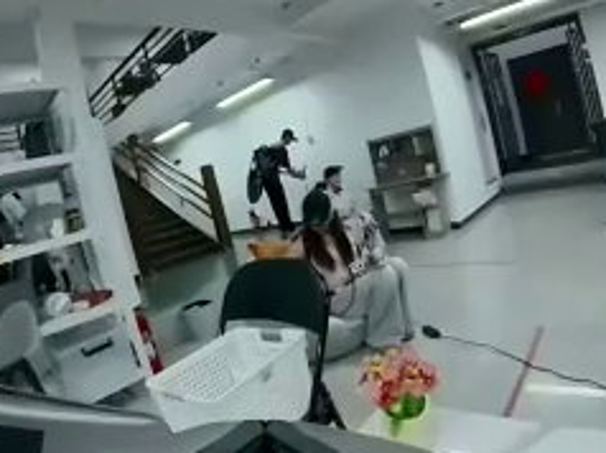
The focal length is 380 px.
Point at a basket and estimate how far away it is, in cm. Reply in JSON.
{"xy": [202, 383], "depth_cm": 97.9}
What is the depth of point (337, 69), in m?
4.846
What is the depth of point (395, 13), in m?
4.182
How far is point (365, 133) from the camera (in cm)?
477.9
